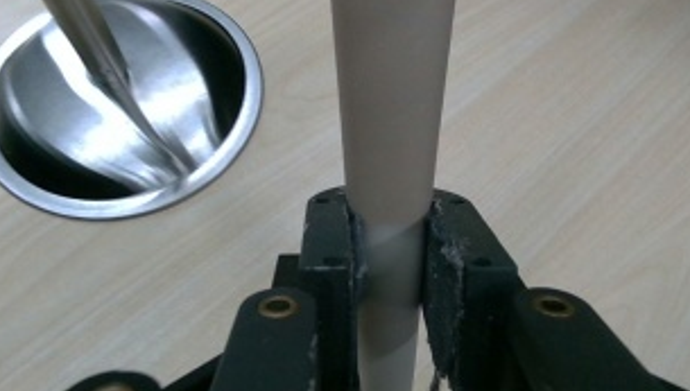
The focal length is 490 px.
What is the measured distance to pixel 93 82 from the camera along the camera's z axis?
258 mm

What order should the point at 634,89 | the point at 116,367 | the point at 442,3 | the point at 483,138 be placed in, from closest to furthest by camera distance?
1. the point at 442,3
2. the point at 116,367
3. the point at 483,138
4. the point at 634,89

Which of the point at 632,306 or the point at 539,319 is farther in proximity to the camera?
the point at 632,306

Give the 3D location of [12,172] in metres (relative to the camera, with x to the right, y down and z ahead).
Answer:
(-0.163, -0.011, 0.239)

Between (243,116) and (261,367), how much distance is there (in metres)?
0.211

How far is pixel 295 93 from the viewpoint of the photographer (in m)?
0.268

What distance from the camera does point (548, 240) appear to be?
24.1cm

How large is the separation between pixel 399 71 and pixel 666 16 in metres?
0.324

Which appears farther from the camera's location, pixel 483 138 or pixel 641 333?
pixel 483 138

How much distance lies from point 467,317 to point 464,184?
0.590ft

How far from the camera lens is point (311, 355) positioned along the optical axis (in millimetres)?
62

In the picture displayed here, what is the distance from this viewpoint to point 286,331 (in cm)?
6.7

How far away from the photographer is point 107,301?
21.9 cm

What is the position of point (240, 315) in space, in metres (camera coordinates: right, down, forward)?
(-0.015, 0.017, 0.070)

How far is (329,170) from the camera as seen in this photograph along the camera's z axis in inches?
9.86

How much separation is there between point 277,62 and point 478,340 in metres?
0.229

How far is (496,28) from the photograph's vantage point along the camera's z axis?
29.6 centimetres

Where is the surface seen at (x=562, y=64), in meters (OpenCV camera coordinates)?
(0.128, -0.077, 0.288)

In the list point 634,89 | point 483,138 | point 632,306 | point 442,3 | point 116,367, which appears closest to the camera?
point 442,3

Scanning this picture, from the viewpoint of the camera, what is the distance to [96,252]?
227 mm

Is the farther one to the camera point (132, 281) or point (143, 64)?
point (143, 64)

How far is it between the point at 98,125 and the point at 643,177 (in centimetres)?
28.7

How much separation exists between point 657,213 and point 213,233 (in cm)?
22.4
